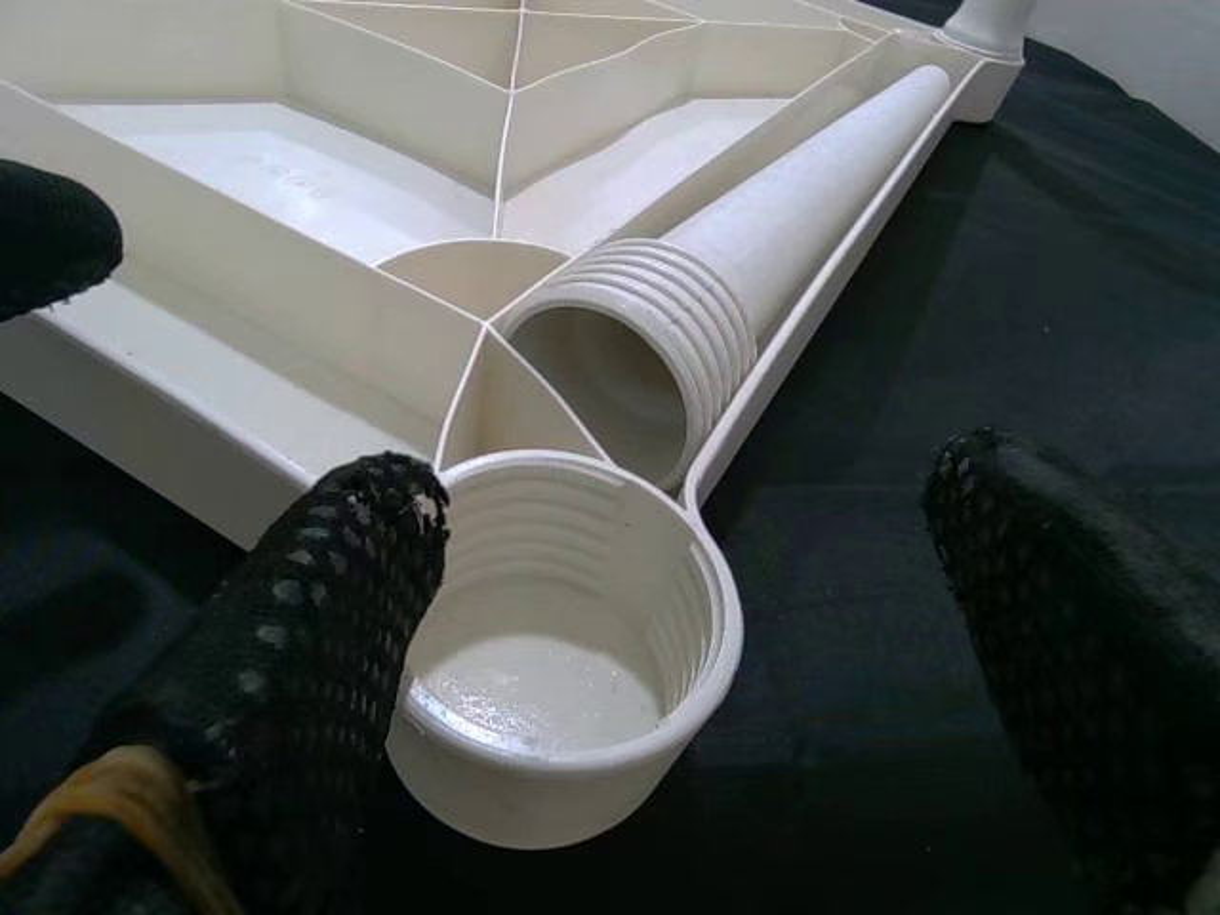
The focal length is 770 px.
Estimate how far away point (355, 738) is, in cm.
7.0
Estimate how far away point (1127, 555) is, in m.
0.067
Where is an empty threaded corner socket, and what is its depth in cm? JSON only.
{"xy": [563, 639], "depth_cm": 15.4}
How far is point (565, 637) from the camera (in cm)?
15.5
